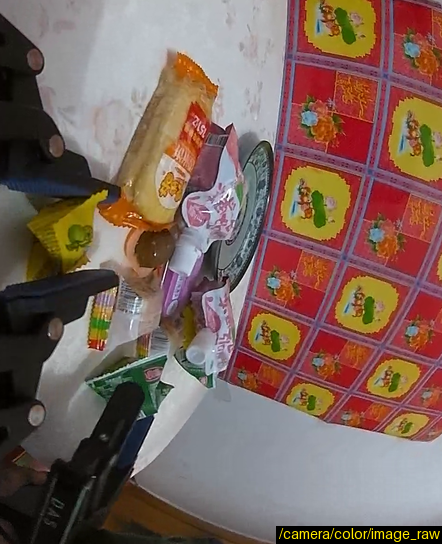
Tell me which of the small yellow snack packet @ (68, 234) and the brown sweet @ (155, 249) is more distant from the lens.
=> the brown sweet
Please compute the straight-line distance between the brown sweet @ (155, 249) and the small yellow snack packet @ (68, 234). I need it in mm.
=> 78 millimeters
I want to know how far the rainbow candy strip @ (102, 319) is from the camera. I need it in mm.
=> 148 millimeters
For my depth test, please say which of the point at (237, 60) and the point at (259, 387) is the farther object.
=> the point at (259, 387)
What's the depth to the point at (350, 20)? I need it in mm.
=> 264 millimeters
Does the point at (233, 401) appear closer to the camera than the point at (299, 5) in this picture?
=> nope
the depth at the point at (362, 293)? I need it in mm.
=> 468 millimeters
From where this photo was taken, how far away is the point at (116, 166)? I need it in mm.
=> 124 millimeters
